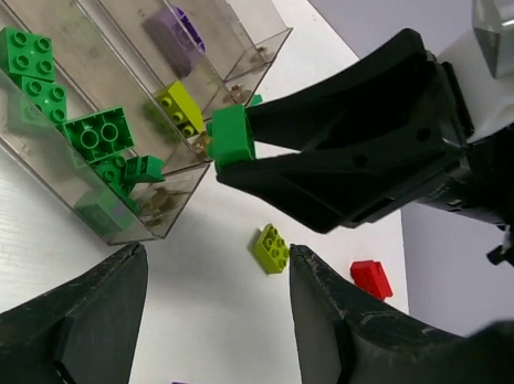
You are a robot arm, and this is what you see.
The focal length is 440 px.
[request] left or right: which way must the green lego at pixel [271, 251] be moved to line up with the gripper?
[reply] left
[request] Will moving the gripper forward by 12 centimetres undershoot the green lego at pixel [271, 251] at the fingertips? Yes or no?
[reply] yes
